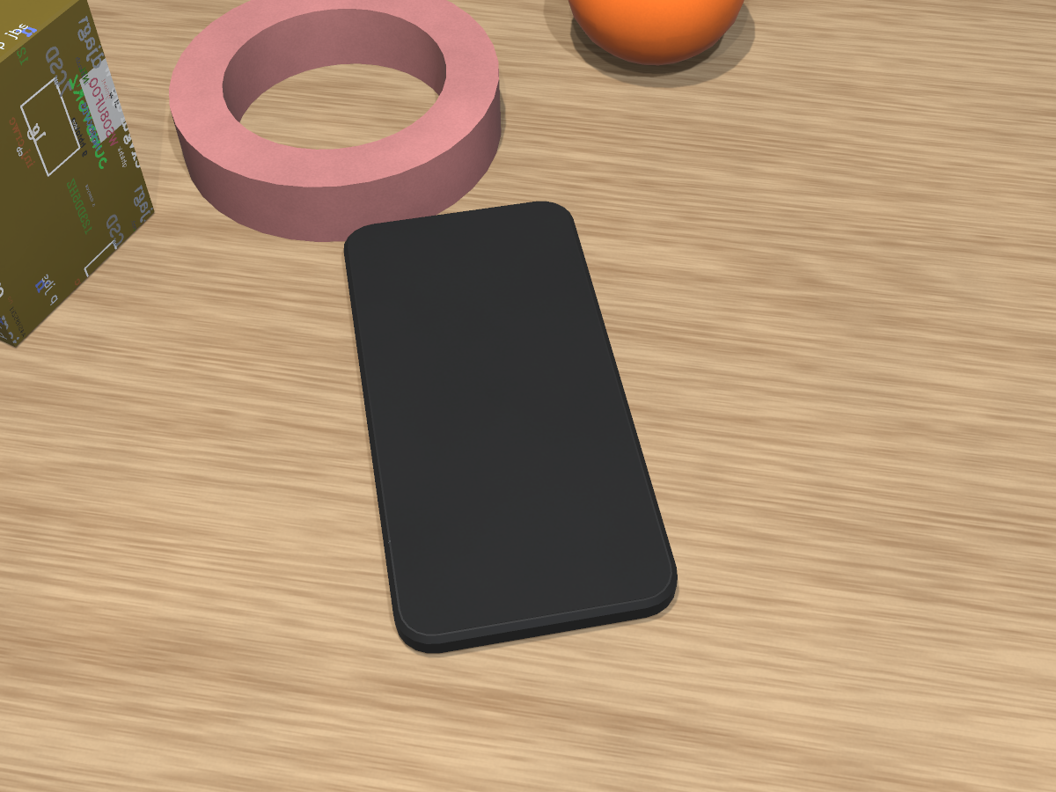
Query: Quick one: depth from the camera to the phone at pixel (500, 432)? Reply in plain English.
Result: 37.5 cm or so.
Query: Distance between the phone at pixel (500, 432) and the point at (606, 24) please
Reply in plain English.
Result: roughly 16.7 cm
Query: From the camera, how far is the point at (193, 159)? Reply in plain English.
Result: The camera is 43.7 cm from the point at (193, 159).
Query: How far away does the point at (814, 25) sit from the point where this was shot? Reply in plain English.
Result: That's 50.4 cm.
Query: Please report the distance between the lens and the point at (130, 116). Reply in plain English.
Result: Somewhere near 47.8 cm.
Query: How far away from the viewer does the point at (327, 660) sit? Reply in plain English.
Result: Maybe 34.0 cm.
